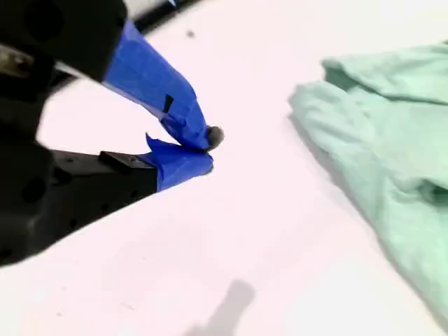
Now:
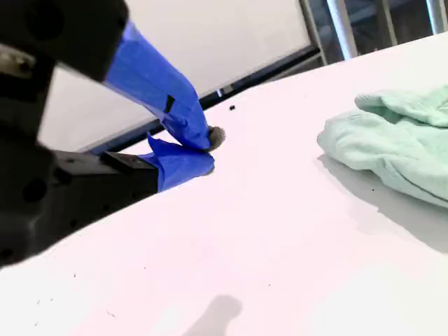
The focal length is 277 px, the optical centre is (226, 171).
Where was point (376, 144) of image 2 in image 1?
[336, 128]
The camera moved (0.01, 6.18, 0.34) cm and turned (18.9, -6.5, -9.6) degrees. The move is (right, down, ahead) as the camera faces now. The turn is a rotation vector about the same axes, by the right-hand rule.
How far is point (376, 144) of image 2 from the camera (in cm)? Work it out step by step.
Same point in image 1: (336, 128)
Lens distortion: small
With the camera's turn undone = (336, 128) rotated by (-18.9, 6.5, 9.6) degrees = (375, 243)
Disparity in y = 243 - 144 = 99 px
Pixels from centre = 243 - 171 = 72 px
Depth = (focal length × move down - pixels from centre × move ahead) / disparity = (277 × 6.18 - 72 × 0.34) / 99 = (1711.86 - 24.48) / 99 = 1687.38 / 99 = 17.0 cm
